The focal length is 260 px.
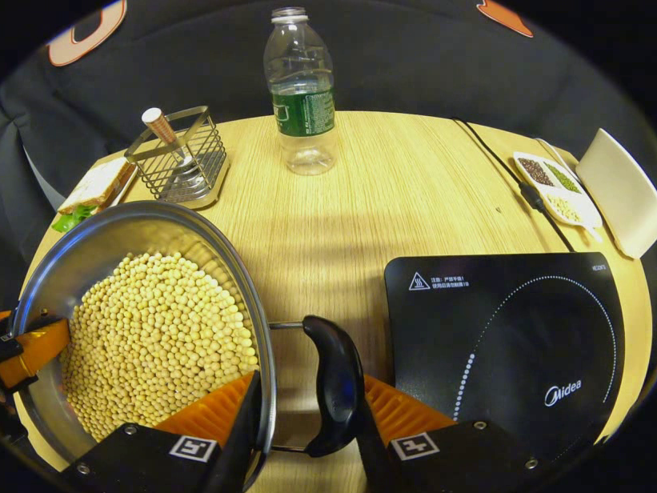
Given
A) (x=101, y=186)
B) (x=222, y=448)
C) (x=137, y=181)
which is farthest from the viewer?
(x=137, y=181)

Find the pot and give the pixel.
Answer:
(107,237)

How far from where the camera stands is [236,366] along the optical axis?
14.1cm

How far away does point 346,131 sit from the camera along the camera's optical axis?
14.01 inches

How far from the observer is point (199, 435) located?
2.42 inches

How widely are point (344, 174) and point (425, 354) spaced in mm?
236

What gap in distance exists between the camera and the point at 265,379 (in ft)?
0.328

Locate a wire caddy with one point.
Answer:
(183,161)

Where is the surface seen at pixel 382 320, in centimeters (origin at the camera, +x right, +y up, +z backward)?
(4.3, -6.3, -18.5)

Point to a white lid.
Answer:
[623, 205]

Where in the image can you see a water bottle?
[301, 93]

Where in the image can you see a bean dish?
(555, 201)

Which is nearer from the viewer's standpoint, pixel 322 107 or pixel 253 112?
pixel 322 107

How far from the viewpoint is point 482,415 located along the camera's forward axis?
0.097 m

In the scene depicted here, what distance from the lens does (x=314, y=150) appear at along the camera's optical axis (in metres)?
0.263

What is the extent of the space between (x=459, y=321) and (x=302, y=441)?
0.471 ft

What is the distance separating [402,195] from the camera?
267 millimetres

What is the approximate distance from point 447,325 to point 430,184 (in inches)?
8.03

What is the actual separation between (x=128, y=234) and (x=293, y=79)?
21.6cm

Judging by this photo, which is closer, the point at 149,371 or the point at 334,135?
the point at 149,371

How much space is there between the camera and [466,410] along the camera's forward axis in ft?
0.334

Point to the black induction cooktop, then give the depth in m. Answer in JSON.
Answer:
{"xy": [507, 341], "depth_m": 0.123}

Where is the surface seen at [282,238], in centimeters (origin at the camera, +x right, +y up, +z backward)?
(-4.2, 0.9, -23.6)
